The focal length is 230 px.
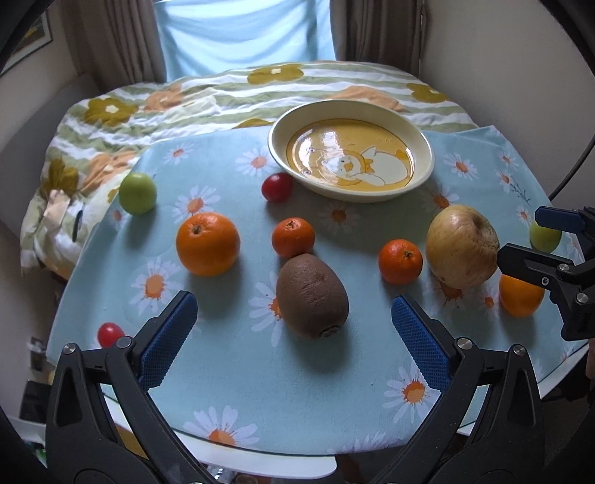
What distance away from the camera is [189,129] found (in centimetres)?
68.0

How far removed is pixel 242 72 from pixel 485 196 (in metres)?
1.146

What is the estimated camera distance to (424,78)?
3.240ft

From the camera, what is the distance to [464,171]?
25.5cm

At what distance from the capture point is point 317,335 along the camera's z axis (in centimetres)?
15.0

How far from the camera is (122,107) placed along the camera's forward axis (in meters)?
0.770

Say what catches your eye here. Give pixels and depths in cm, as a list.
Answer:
- bench (230, 376): 15.4 cm
- large orange (208, 244): 17.1 cm
- small mandarin (293, 237): 18.3 cm
- bowl (350, 154): 26.4 cm
- green apple (138, 193): 21.6 cm
- kiwi (311, 296): 15.1 cm

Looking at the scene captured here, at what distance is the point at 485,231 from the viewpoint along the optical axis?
14.4 cm

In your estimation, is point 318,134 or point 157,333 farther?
point 318,134

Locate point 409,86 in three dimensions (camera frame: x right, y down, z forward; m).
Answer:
(0.531, -0.716, 0.796)

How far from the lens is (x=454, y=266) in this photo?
0.476 feet

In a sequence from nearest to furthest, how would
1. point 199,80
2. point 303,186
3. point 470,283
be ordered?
point 470,283
point 303,186
point 199,80

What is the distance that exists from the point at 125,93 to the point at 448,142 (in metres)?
1.517

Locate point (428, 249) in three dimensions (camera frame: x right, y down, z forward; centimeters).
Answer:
(10.9, 0.8, 17.0)

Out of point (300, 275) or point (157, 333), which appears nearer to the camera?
point (157, 333)

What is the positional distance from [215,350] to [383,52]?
5.280ft

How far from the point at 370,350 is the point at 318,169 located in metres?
0.195

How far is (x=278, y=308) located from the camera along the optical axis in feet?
0.552
